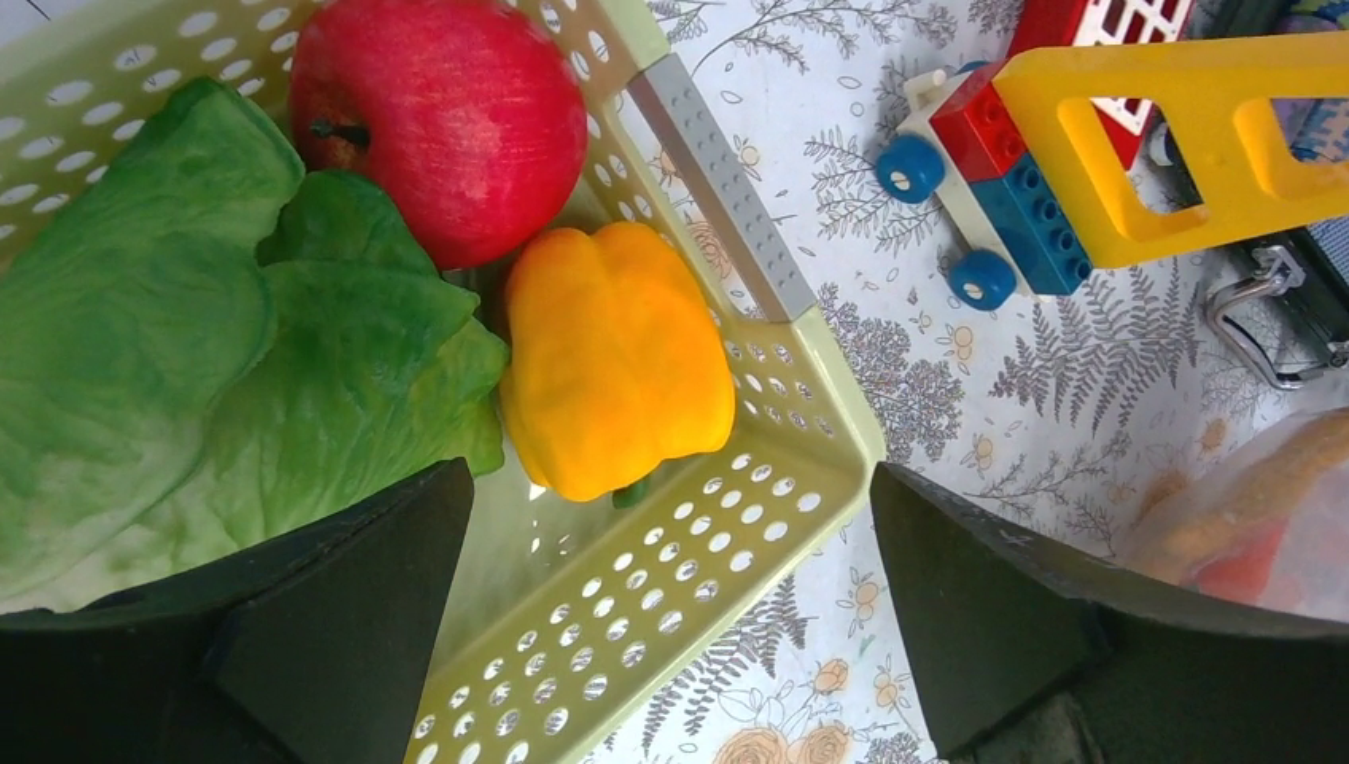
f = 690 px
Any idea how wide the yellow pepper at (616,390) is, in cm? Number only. 6.8
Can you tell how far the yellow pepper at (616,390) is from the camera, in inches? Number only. 7.7
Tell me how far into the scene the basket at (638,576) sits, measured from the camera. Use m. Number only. 0.246
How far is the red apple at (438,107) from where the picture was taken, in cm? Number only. 16.2
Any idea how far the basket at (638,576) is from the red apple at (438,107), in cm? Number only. 16.4
